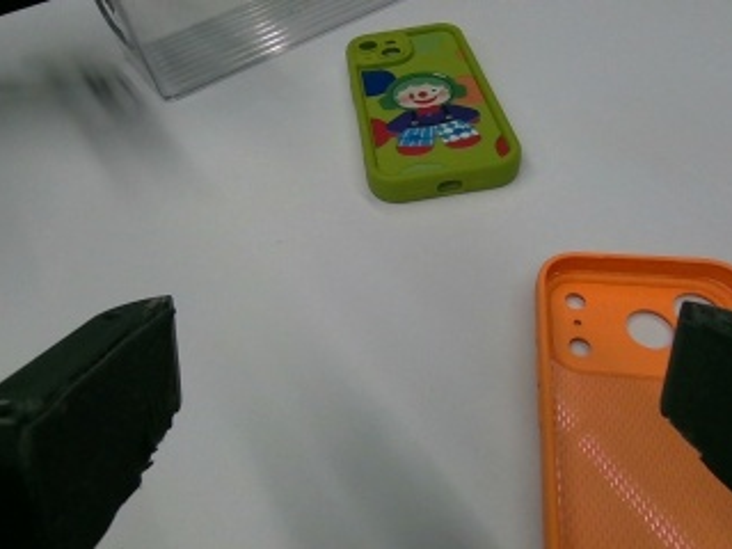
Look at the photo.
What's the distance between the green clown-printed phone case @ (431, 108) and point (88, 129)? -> Approximately 8.7 inches.
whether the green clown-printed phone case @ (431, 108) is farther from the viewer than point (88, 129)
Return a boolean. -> False
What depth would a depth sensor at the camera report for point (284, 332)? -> Approximately 8.0 inches.
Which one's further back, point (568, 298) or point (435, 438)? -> Point (568, 298).
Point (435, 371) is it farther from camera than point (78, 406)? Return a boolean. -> True
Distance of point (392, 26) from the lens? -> Approximately 14.1 inches.
